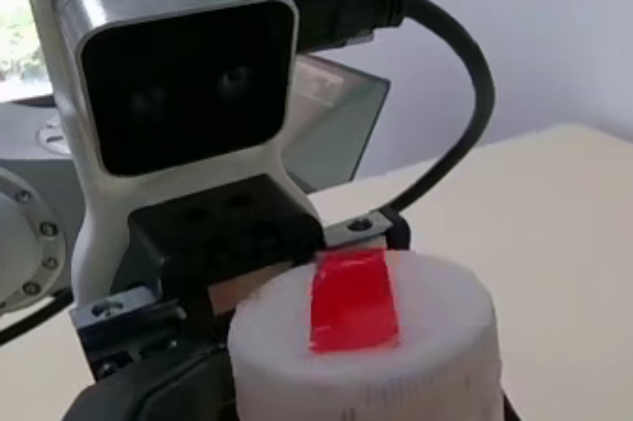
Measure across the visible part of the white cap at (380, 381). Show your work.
Physical size: about 3.9 cm
Edges: (239, 402), (498, 364)
Size in the image = sqrt((498 - 239)^2 + (402 - 364)^2) = 262 px
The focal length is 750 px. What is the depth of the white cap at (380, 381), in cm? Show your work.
Distance from the camera = focal length * physical size / size in the image = 750 * 3.9 / 262 = 11.2 cm
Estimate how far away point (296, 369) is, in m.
0.103
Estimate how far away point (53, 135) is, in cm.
22.3
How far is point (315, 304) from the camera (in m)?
0.113
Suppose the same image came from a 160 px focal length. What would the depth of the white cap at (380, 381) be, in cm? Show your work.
Distance from the camera = focal length * physical size / size in the image = 160 * 3.9 / 262 = 2.4 cm
